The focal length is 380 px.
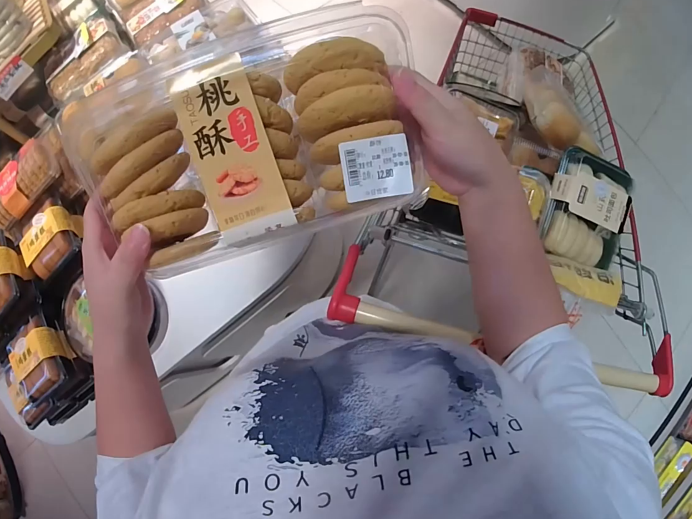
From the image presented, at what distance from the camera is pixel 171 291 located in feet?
2.436

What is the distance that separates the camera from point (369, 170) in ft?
0.794

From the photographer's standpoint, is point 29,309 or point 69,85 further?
point 69,85

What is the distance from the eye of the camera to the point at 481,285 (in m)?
0.328

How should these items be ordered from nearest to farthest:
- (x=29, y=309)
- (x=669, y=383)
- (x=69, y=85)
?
(x=669, y=383) → (x=29, y=309) → (x=69, y=85)

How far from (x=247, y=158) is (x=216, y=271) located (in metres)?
0.590

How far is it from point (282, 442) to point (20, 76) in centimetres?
85.6

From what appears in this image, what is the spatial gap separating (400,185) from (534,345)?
203 mm

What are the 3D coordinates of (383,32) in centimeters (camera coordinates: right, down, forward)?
(2.5, -14.7, 21.6)

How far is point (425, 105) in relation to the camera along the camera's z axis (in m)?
0.227

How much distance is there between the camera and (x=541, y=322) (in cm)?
32.7

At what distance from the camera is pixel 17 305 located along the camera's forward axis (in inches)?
20.51

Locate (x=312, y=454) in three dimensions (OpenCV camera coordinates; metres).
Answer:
(-0.021, 0.127, 0.223)

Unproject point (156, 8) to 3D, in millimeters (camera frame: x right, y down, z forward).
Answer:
(-471, -607, 705)

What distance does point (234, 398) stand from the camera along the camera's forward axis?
0.265m

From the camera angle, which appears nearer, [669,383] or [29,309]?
[669,383]

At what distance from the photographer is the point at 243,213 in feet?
0.788

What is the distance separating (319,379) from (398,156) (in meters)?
0.171

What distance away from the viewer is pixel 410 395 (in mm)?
251

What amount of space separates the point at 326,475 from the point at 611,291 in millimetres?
423

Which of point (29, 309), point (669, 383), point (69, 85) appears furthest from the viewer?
point (69, 85)

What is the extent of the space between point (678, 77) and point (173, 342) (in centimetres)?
259.4
